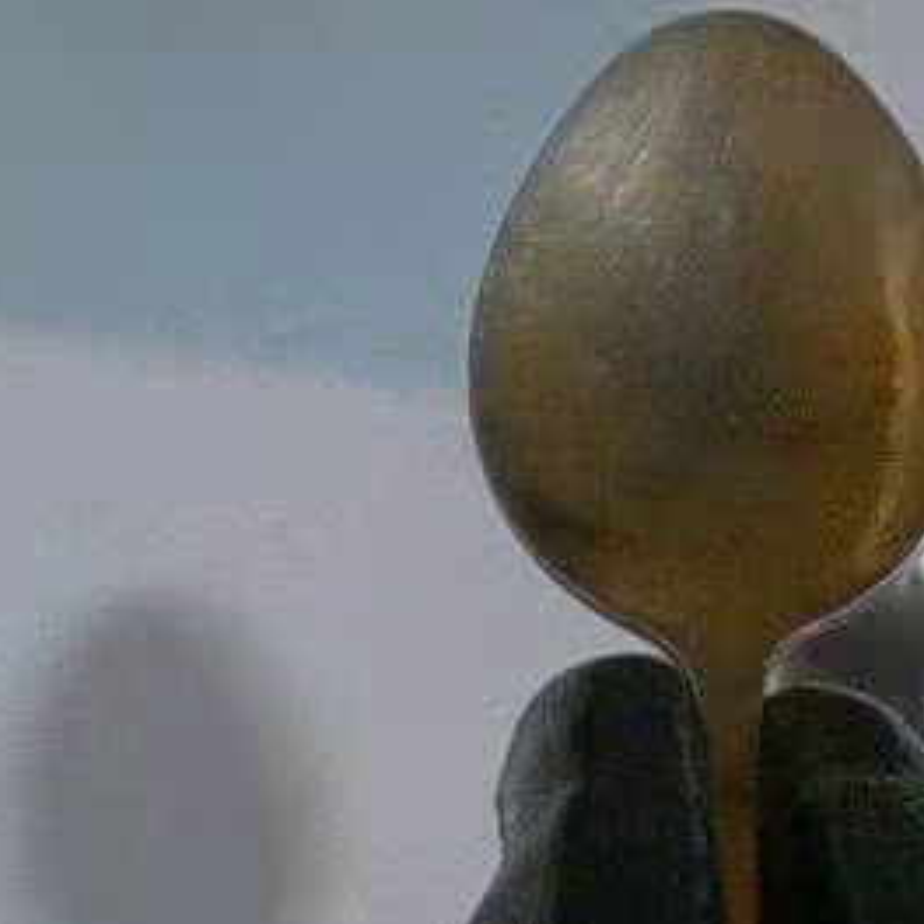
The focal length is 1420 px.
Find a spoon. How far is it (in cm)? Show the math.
Position in the image: (726, 320)
Opposite edges: (471, 408), (893, 571)
Span in the image = sqrt((893 - 471)**2 + (571 - 408)**2) = 452 px
Actual span ~ 3.7 cm
Depth = focal length * actual span / span in the image = 1420 * 3.7 / 452 = 11.6 cm
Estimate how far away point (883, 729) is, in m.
0.089
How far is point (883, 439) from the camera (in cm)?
11.3
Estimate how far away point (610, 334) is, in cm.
11.4
